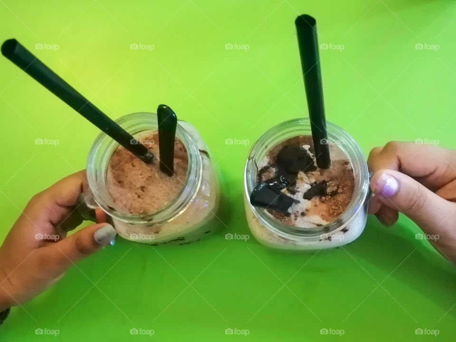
camera-nearest of the clear glass mug with handle at x=316, y=234 and the spot at pixel x=354, y=13 ... the clear glass mug with handle at x=316, y=234
the glass jar mug at x=175, y=212 depth from viewpoint ... 40.2 centimeters
line length the clear glass mug with handle at x=316, y=234 to the black drinking straw at x=313, y=87 ... 9.5 centimeters
distance to the spot at pixel x=23, y=117 minus distance to the black spoon at x=166, y=137 ... 16.0 centimeters
depth to the black drinking straw at x=313, y=87 ... 34.1 centimeters
